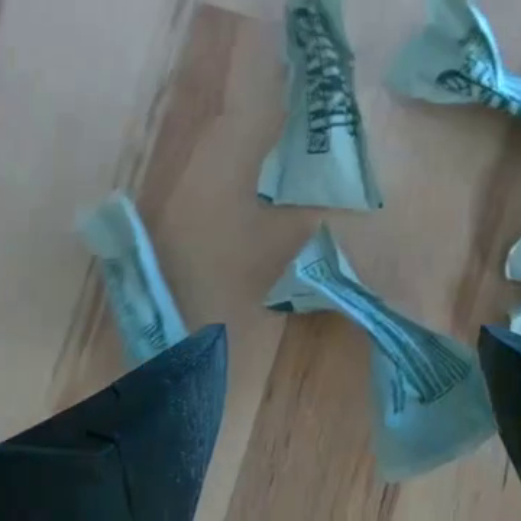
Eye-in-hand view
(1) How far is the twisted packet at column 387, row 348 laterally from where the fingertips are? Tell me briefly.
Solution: That's 0.004 meters to the right.
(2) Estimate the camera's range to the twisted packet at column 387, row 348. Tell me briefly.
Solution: Its depth is about 0.100 meters.
